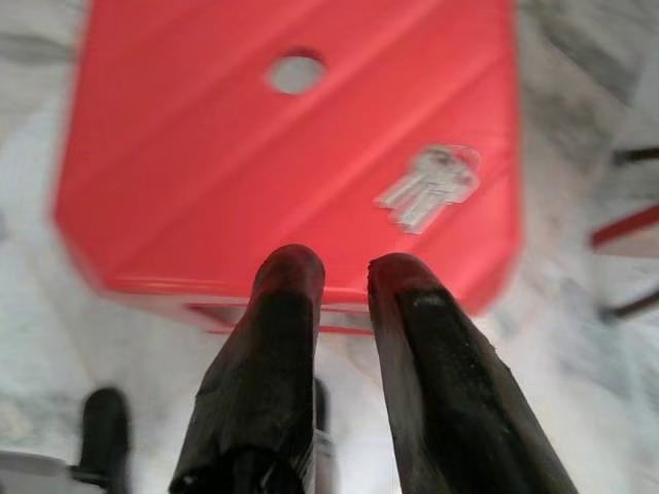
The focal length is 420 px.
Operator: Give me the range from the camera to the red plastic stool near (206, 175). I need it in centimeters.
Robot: 22.7
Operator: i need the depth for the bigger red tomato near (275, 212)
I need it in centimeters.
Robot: Not in frame
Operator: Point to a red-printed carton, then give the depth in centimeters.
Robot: Not in this picture
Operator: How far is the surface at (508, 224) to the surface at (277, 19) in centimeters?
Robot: 17.9
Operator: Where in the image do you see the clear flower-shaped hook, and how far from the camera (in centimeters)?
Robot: Clear flower-shaped hook not visible
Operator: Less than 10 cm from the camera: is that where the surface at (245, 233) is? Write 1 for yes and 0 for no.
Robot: 0
